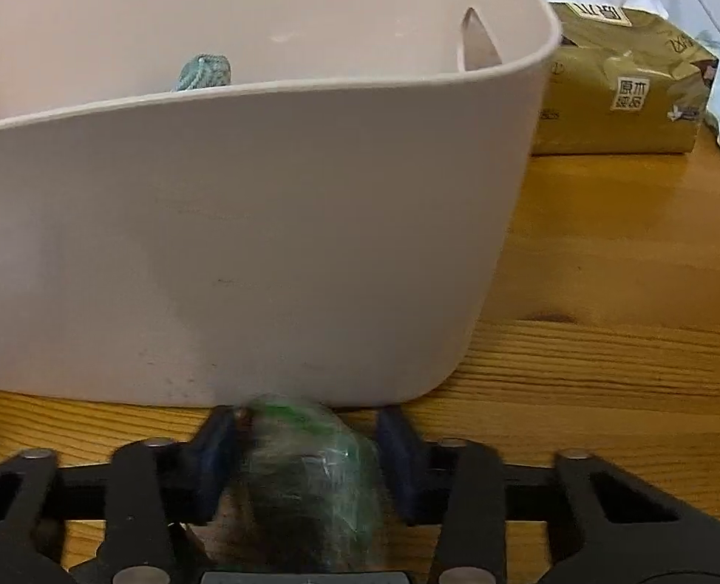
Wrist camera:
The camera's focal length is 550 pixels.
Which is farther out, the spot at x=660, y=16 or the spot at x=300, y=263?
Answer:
The spot at x=660, y=16
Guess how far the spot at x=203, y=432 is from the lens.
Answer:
10.8 cm
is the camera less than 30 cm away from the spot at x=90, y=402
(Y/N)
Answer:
Y
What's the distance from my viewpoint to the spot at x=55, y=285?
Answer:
11.2 cm
